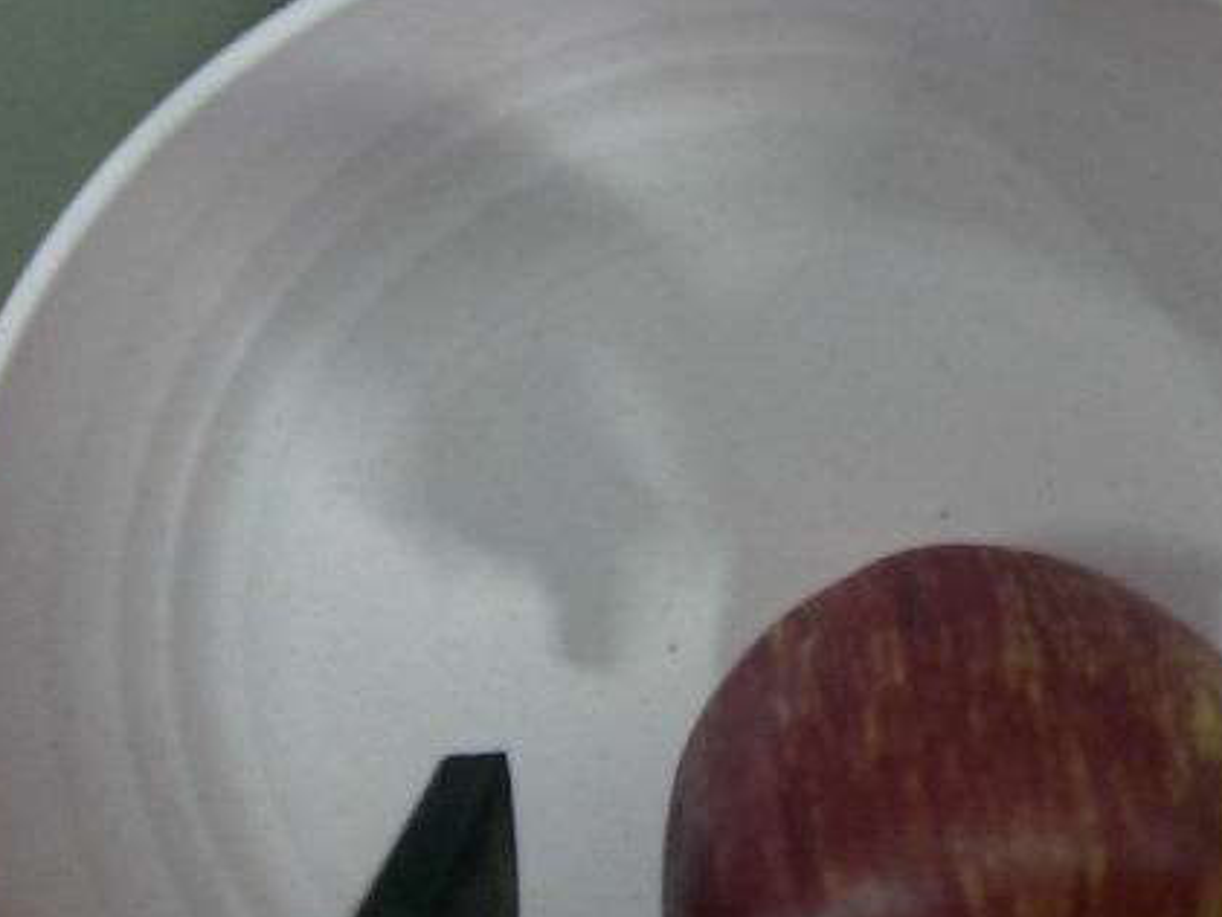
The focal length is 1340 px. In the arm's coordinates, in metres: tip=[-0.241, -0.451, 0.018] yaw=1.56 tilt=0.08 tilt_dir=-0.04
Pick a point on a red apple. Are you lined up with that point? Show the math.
Red apple: pixel (1005, 790)
Going straight down, the gripper lands at: (903, 712)
Error right in the image: about 0.007 m
Error up in the image: about 0.020 m (measured parallel to the ground, though from here the point appears below the landing spot)
Image right, in the arm's axes = (cos(yaw), sin(yaw)) = (cos(1.56), sin(1.56)) = (0.011, 1.000)
Image up, in the arm's axes = (-sin(yaw), cos(yaw)) = (-1.000, 0.011)
Move = error right * image right + error up * image up = 0.007 * (0.011, 1.000) + 0.020 * (-1.000, 0.011) = (-0.020, 0.007) m
Target = tip + move = (-0.241, -0.451) + (-0.020, 0.007) = (-0.261, -0.444) m
Length of the move = sqrt((-0.020)^2 + 0.007^2) = 0.021 m
Lined up (within 0.02 m)? 0.021 >= 0.02, so no
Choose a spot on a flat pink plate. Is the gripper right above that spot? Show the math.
Flat pink plate: pixel (744, 236)
Going straight down, the gripper lands at: (903, 712)
Error right in the image: about -0.019 m
Error up in the image: about 0.064 m
Image right, in the arm's axes = (cos(yaw), sin(yaw)) = (cos(1.56), sin(1.56)) = (0.011, 1.000)
Image up, in the arm's axes = (-sin(yaw), cos(yaw)) = (-1.000, 0.011)
Move = error right * image right + error up * image up = -0.019 * (0.011, 1.000) + 0.064 * (-1.000, 0.011) = (-0.064, -0.018) m
Target = tip + move = (-0.241, -0.451) + (-0.064, -0.018) = (-0.305, -0.469) m
Length of the move = sqrt((-0.064)^2 + (-0.018)^2) = 0.066 m
Lined up (within 0.02 m)? 0.066 >= 0.02, so no
